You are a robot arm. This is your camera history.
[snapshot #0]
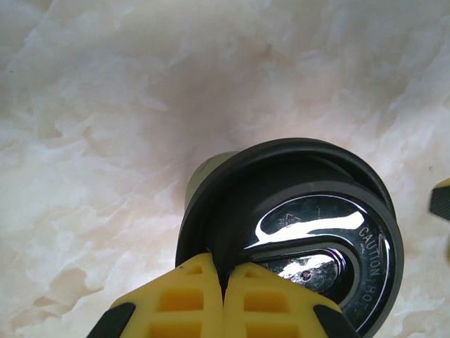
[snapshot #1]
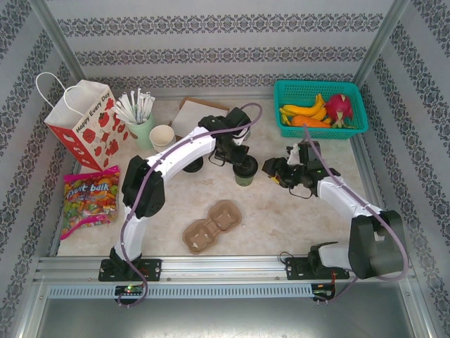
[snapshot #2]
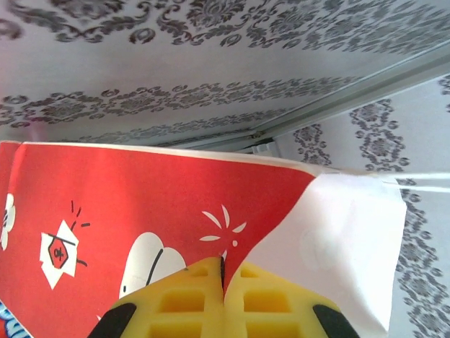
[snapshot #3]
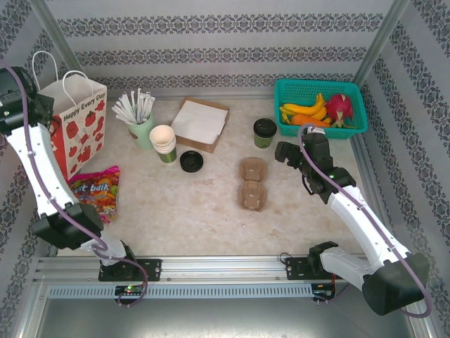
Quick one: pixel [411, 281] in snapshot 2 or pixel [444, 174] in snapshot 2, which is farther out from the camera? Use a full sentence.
Of pixel [444, 174] in snapshot 2 and pixel [411, 281] in snapshot 2, the one sitting further away is pixel [411, 281] in snapshot 2.

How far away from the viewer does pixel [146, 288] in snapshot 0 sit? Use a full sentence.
The range from the camera to pixel [146, 288] in snapshot 0 is 0.071 m.

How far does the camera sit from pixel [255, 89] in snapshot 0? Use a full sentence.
The distance from the camera to pixel [255, 89] in snapshot 0 is 0.204 m.

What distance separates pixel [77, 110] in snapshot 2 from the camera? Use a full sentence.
From the look of it, pixel [77, 110] in snapshot 2 is 0.228 m from the camera.

